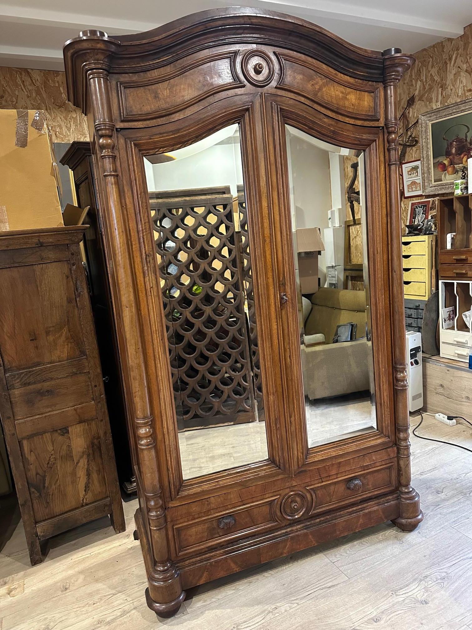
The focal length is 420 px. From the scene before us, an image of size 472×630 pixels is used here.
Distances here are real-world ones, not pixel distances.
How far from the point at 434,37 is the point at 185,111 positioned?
252cm

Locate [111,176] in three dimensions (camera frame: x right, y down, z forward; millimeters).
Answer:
(-378, -422, 1290)

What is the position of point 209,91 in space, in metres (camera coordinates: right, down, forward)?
(-0.08, -0.71, 1.34)

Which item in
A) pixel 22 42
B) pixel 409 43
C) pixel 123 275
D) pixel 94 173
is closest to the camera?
pixel 123 275

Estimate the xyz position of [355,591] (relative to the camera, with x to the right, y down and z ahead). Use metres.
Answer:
(0.43, 0.99, 1.51)

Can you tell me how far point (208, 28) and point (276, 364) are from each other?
1102 mm

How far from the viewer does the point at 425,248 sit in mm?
2895

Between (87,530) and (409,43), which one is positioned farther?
(409,43)

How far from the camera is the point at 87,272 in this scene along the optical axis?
2447 mm

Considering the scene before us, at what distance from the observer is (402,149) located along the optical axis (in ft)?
10.8

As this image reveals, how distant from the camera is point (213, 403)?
61.4 inches

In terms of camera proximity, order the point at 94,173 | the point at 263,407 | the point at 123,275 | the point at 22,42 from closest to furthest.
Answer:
the point at 123,275
the point at 263,407
the point at 94,173
the point at 22,42

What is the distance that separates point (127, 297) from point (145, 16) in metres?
1.95

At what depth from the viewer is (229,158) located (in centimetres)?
144

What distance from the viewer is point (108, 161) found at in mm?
1282

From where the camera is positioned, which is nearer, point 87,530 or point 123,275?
point 123,275

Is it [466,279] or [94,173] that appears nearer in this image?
[94,173]

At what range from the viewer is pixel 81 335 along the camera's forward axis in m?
1.89

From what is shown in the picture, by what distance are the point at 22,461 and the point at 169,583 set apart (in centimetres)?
82

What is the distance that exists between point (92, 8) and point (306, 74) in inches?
60.4

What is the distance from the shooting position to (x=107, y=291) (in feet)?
6.89

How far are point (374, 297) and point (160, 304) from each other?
0.83 meters

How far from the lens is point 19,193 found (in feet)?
5.72
